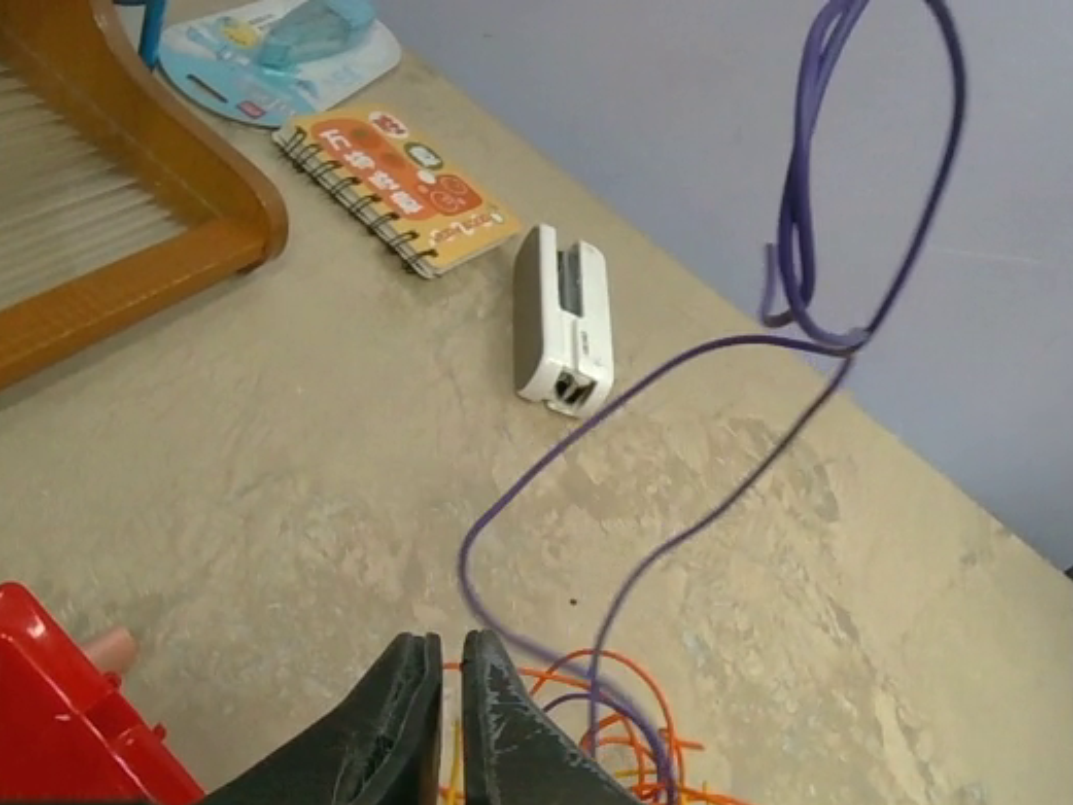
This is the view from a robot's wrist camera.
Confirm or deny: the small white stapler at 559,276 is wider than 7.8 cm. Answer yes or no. no
